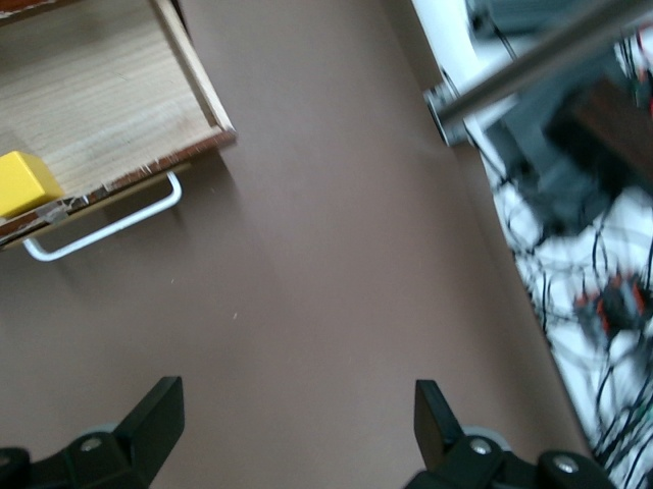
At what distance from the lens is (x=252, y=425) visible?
597mm

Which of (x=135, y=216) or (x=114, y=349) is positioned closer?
(x=135, y=216)

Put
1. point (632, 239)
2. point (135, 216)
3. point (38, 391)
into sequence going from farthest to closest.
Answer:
point (632, 239) > point (38, 391) > point (135, 216)

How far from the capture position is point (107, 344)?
0.555 meters

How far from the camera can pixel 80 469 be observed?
9.7 cm

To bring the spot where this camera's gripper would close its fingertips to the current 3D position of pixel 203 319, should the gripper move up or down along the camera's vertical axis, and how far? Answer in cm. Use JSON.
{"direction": "down", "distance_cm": 4.8}

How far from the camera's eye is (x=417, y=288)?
648mm

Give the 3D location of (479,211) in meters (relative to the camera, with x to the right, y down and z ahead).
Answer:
(0.254, -0.059, 0.668)

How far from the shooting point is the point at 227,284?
0.587 m

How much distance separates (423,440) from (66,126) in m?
0.475

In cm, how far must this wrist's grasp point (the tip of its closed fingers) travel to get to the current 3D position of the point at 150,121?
39.4

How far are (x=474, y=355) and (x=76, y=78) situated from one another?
685 millimetres

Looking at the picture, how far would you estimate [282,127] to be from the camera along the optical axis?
601 millimetres

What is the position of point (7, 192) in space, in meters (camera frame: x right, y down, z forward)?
(-0.305, -0.051, 0.371)

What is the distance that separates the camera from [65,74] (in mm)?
424

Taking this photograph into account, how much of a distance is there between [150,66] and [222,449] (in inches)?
20.90

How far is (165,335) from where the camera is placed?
22.46 inches

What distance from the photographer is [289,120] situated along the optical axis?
60.3cm

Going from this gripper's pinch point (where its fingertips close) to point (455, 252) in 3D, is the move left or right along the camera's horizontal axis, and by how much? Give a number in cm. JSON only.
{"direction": "right", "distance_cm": 22.3}

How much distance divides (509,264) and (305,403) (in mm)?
415

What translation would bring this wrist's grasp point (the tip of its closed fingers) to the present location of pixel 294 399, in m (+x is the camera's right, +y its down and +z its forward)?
(-0.043, 0.178, 0.445)

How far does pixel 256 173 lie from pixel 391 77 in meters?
0.268

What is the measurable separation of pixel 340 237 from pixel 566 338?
440 millimetres

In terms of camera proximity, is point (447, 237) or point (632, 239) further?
point (632, 239)

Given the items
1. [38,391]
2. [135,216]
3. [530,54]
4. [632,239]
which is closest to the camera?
[530,54]

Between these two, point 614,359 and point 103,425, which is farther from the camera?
point 614,359

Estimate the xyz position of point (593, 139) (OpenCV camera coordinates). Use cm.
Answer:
(40.0, -16.2, 59.1)
